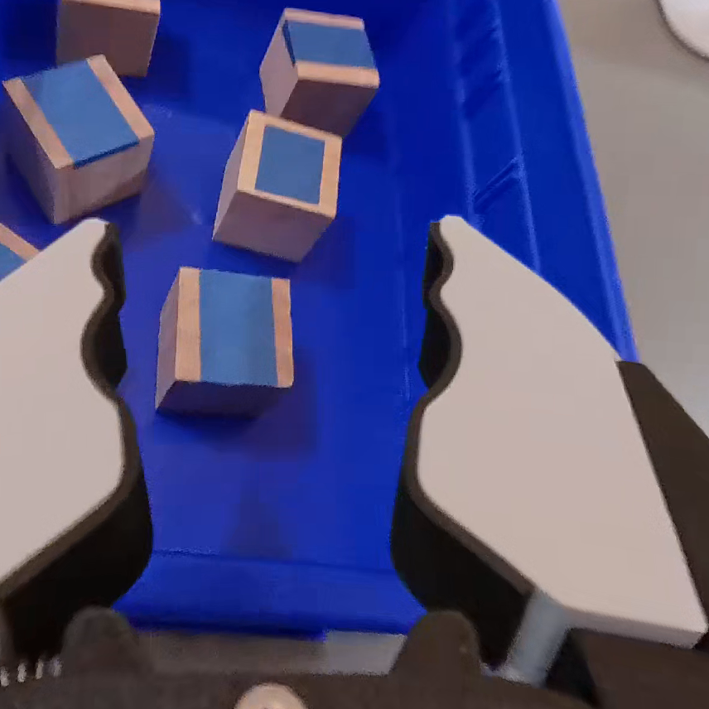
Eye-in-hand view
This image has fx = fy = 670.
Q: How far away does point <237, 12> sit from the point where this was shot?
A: ~310 mm.
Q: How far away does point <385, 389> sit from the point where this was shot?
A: ~275 mm.
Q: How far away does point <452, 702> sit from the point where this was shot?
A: ~57 mm.
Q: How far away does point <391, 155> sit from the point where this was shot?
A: ~320 mm.
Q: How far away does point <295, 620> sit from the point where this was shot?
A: ~181 mm.
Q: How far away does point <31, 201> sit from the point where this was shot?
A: ~236 mm.
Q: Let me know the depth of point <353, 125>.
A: ~301 mm.
